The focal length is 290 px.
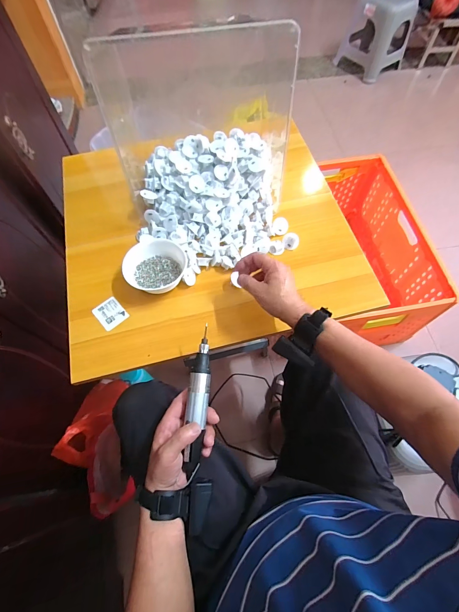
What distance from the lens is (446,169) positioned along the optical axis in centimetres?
163.1

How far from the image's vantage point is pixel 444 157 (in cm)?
163.1

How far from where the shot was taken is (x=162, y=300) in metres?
0.569

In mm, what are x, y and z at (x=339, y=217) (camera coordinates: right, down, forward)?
(239, -187, 656)

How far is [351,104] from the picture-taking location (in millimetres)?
1726

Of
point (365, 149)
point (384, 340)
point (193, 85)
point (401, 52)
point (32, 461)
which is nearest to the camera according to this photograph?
point (32, 461)

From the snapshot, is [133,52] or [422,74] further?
[422,74]

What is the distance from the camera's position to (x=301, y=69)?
199.3 centimetres

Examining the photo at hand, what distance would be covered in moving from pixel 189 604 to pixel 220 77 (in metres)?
0.844

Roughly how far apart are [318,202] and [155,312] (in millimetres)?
438

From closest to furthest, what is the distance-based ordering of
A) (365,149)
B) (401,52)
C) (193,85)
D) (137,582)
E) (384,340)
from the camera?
(137,582)
(193,85)
(384,340)
(365,149)
(401,52)

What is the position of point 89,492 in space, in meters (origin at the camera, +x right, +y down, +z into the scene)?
(-0.328, 0.439, 0.648)

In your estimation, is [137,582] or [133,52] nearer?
[137,582]

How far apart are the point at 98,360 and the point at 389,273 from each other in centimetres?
102.1

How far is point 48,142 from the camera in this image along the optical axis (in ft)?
2.879

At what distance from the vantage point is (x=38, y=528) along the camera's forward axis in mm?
480

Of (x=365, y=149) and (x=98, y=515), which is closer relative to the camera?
(x=98, y=515)

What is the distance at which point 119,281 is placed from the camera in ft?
1.936

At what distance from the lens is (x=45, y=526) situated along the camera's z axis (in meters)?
0.498

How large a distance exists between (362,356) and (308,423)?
0.188 m

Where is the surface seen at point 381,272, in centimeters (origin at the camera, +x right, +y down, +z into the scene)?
(58.0, -11.9, 112.7)

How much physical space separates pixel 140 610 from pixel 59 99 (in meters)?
2.025

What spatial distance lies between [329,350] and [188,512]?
0.304 m
